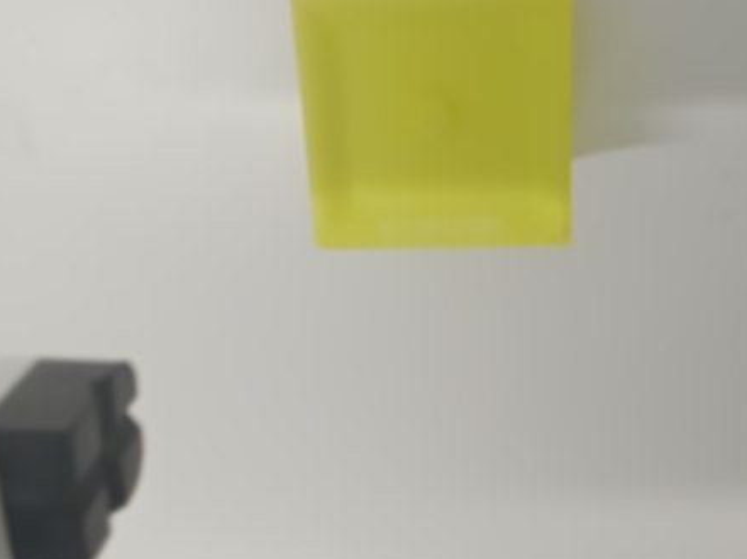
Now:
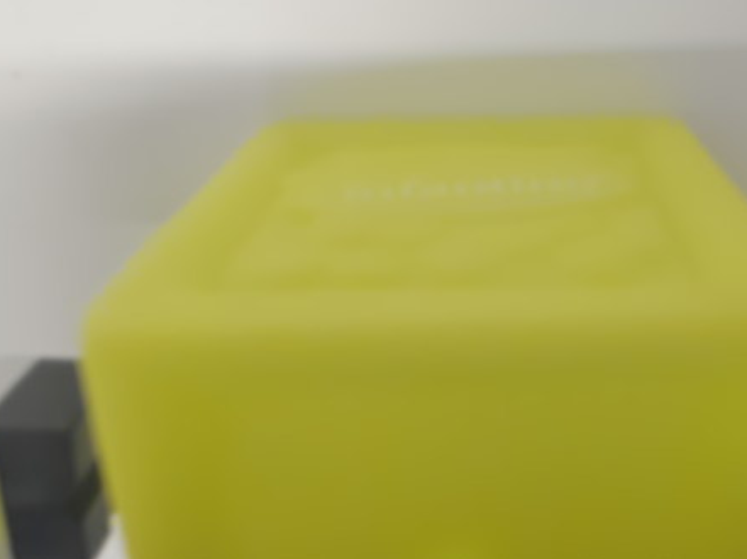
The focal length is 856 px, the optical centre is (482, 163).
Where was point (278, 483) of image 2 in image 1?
[353, 62]
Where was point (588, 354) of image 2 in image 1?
[473, 9]
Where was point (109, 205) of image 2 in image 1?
[251, 3]
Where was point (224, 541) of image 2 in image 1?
[331, 89]
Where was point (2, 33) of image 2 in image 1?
out of view
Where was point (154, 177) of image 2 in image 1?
out of view
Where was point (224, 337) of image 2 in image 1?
out of view
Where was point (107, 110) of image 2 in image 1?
out of view
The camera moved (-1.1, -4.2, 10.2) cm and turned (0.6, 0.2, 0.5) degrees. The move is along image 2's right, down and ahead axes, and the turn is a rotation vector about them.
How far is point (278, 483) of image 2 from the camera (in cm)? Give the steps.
Match in image 1: (353, 62)
Lens distortion: small
Corrected for the turn = (353, 62) rotated by (-0.6, -0.2, -0.5) degrees = (349, 72)
Shift in y = 72 - 483 = -411 px
Pixels from centre = 72 - 163 = -91 px
Depth = (focal length · move down - pixels from centre · move ahead) / shift = (856 · (-4.2) - (-91) · 10.2) / (-411) = (-3595.2 - (-928.2)) / (-411) = -2667 / (-411) = 6.5 cm
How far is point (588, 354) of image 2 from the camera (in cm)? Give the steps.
Match in image 1: (473, 9)
Lens distortion: small
Corrected for the turn = (473, 9) rotated by (-0.6, -0.2, -0.5) degrees = (469, 18)
Shift in y = 18 - 354 = -336 px
Pixels from centre = 18 - 163 = -145 px
Depth = (focal length · move down - pixels from centre · move ahead) / shift = (856 · (-4.2) - (-145) · 10.2) / (-336) = (-3595.2 - (-1479)) / (-336) = -2116.2 / (-336) = 6.3 cm
